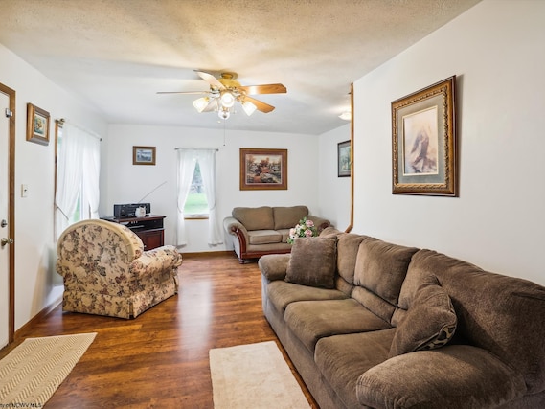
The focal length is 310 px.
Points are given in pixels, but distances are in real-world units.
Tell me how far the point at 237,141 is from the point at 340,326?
16.4 feet

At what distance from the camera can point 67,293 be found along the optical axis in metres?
3.37

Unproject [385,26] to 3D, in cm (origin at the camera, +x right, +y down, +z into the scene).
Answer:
(81, -127, 217)

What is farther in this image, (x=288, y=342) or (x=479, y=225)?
(x=288, y=342)

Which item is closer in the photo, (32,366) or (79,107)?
(32,366)

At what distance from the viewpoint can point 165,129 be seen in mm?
6000

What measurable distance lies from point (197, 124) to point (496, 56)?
4.81 m

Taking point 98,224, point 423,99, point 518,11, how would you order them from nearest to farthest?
point 518,11
point 423,99
point 98,224

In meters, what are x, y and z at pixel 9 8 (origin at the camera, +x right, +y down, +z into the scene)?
(-1.71, -1.28, 2.08)

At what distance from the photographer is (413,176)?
2.41 m

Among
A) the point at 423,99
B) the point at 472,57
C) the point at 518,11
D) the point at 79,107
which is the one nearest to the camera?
the point at 518,11

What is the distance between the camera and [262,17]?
208 centimetres

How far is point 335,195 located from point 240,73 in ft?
11.5

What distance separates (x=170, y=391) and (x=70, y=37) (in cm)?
269

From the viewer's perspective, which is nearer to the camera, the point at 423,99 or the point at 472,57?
the point at 472,57

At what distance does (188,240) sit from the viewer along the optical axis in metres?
6.12

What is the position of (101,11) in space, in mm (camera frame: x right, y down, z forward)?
(-1116, -1263, 2062)

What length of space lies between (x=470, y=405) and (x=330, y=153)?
5.38 m

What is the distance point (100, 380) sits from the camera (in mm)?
2192

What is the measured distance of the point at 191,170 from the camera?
604 centimetres

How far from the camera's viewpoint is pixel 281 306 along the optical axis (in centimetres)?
246

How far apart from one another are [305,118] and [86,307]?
3.96 meters

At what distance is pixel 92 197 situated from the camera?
4.53 metres
